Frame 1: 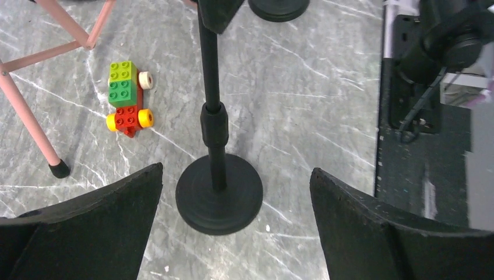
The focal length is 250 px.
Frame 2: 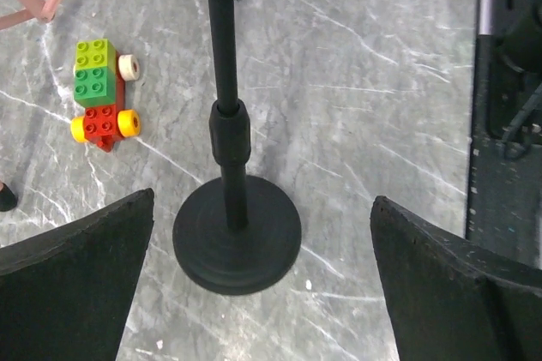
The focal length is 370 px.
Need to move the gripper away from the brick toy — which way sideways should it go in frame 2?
Right

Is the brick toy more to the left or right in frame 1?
Left

